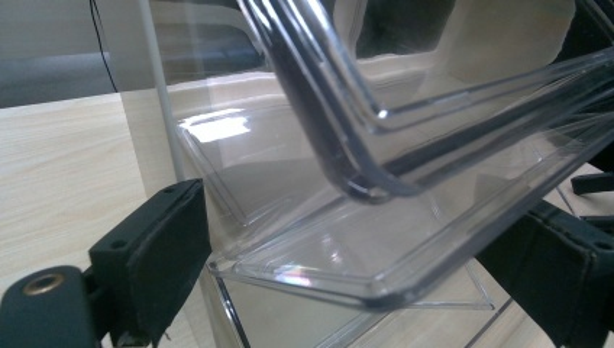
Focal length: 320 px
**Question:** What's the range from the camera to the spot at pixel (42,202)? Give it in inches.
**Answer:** around 10.3 inches

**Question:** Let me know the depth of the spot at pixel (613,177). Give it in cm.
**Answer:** around 37.4 centimeters

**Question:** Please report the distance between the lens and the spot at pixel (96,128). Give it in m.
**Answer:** around 0.340 meters

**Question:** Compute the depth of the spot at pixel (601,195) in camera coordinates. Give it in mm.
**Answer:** around 411 millimeters

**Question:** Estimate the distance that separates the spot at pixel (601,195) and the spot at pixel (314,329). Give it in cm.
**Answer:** around 43.5 centimeters

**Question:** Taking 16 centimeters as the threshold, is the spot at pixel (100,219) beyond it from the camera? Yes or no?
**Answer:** yes

